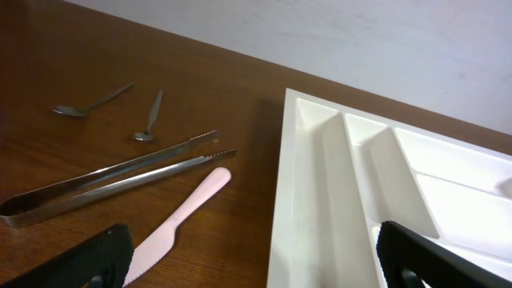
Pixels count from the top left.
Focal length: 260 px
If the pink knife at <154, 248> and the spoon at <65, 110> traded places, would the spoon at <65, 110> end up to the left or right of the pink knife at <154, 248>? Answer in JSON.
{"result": "right"}
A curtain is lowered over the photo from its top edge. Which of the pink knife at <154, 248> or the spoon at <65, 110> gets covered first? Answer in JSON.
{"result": "the spoon"}
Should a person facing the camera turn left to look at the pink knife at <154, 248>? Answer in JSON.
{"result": "no"}
